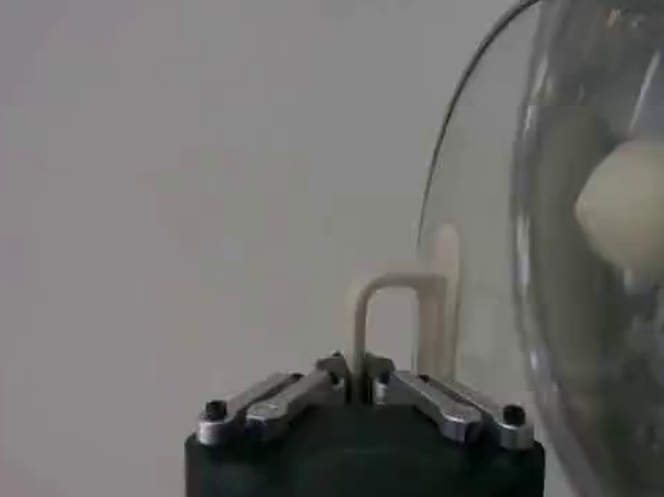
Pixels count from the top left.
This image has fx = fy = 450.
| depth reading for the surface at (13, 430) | 51.8 centimetres. |
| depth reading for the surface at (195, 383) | 50.6 centimetres. |
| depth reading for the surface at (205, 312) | 49.6 centimetres. |
